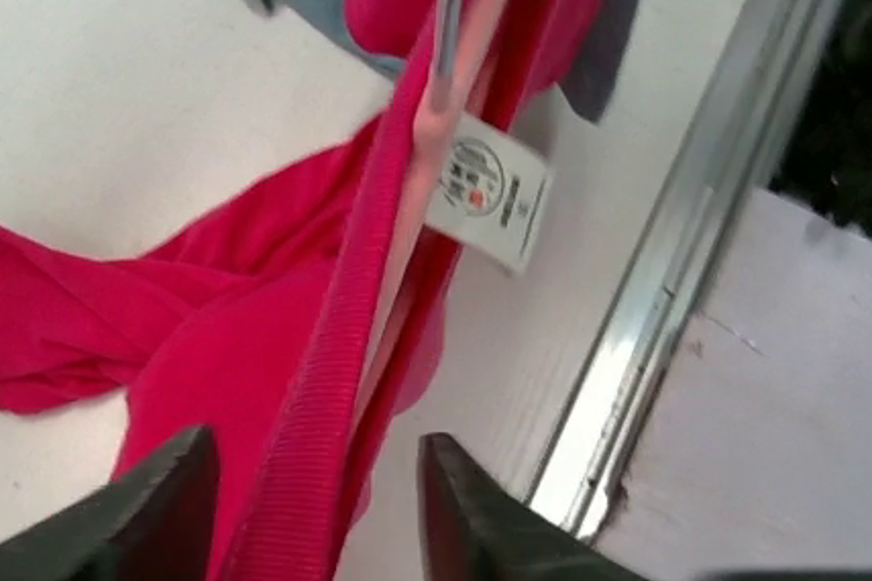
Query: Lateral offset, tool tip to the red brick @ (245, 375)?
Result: no red brick in view
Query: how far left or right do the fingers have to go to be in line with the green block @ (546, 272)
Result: green block not visible
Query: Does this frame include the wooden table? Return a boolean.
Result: false
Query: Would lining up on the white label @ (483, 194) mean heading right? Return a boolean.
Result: true
